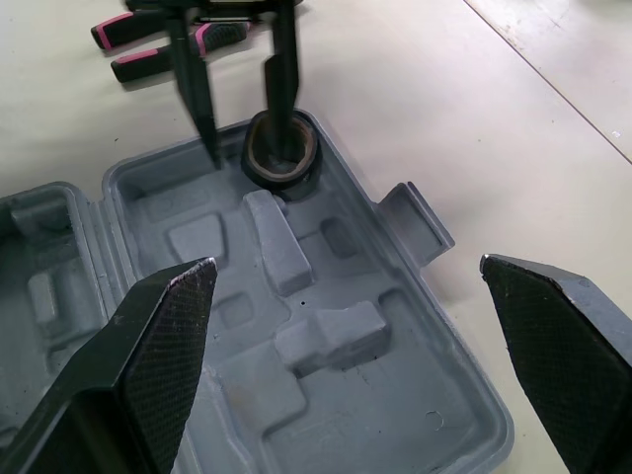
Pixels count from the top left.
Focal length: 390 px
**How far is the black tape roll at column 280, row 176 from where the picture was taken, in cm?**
20.8

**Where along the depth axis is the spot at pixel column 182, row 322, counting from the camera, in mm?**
79

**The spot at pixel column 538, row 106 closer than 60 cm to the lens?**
Yep

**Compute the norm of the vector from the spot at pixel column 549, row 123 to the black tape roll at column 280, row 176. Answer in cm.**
18.4

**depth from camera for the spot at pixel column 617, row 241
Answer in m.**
0.212

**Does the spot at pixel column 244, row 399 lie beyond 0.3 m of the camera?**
Nope

